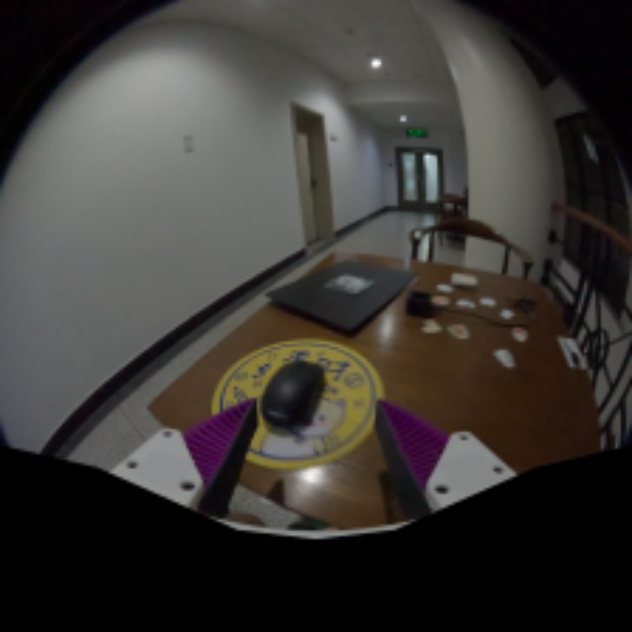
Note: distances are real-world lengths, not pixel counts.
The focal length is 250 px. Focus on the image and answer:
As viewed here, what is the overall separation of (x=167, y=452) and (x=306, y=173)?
378.3 cm

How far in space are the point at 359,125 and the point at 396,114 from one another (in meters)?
0.985

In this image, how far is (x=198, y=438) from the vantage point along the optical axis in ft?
0.325

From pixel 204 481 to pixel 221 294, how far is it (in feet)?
7.250

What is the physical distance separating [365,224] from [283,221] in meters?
2.821

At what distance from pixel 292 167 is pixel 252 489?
3004 mm

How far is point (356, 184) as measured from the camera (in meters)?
4.382

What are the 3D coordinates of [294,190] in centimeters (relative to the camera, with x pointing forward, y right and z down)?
(269.2, -25.9, -149.4)

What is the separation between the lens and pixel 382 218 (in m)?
5.504

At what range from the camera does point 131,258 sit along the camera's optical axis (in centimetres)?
124.2

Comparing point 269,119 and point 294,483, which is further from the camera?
point 269,119

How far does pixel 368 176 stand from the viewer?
482.5 centimetres

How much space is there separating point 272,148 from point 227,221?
3.247 feet

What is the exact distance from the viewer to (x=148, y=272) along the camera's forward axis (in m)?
1.397

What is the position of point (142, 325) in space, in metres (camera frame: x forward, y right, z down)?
(1.438, -1.240, 0.077)

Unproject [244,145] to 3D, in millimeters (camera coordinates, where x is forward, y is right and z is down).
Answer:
(1787, -661, -1551)

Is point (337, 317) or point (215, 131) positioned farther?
point (215, 131)

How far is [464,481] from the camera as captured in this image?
0.062 metres

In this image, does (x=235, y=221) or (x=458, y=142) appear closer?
(x=235, y=221)

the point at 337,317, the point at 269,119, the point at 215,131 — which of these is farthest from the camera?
the point at 269,119

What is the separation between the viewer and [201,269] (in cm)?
184.1

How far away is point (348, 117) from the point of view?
3346mm

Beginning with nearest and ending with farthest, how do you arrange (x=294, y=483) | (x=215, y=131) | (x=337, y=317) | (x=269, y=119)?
(x=294, y=483)
(x=337, y=317)
(x=215, y=131)
(x=269, y=119)
